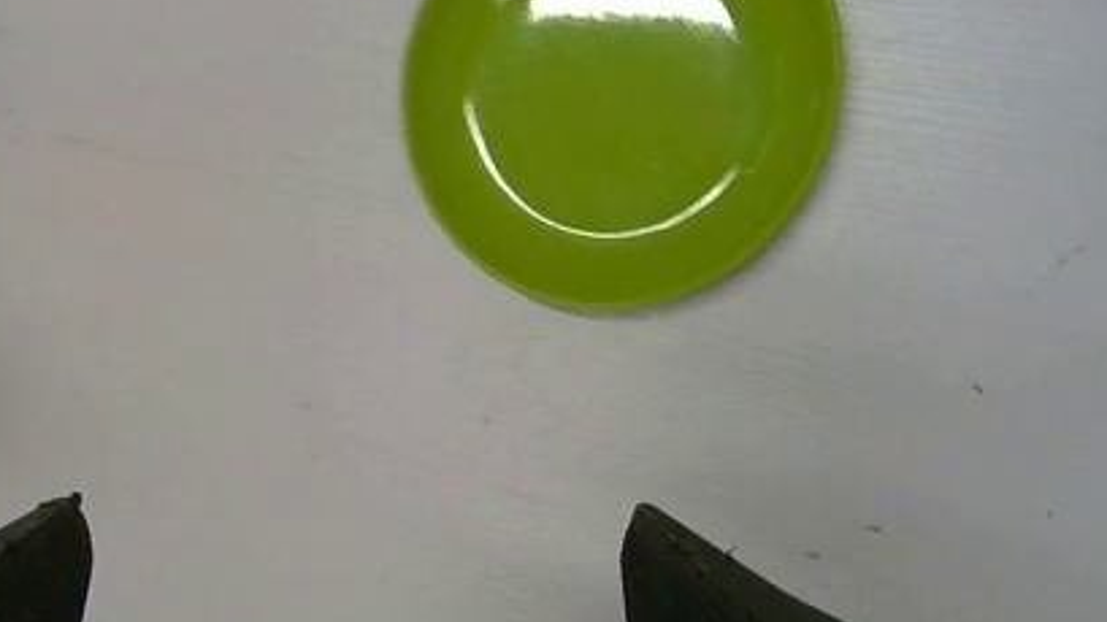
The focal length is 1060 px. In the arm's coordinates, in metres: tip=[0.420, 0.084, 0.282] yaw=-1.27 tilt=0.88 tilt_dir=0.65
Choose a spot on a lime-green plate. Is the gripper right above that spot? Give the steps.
Lime-green plate: pixel (623, 66)
Where the gripper would land: (651, 406)
Gap right in the picture ≈ -0.010 m
Gap up in the picture ≈ 0.119 m
Picture right, in the arm's axes = (cos(yaw), sin(yaw)) = (cos(-1.27), sin(-1.27)) = (0.296, -0.955)
Picture up, in the arm's axes = (-sin(yaw), cos(yaw)) = (0.955, 0.296)
Move = gap right × picture right + gap up × picture up = -0.010 × (0.296, -0.955) + 0.119 × (0.955, 0.296) = (0.111, 0.045) m
Target = tip + move = (0.420, 0.084) + (0.111, 0.045) = (0.531, 0.129) m
Distance to move = √(0.111² + 0.045²) = 0.120 m
Lined up (within 0.02 m)? 0.120 ≥ 0.02, so no
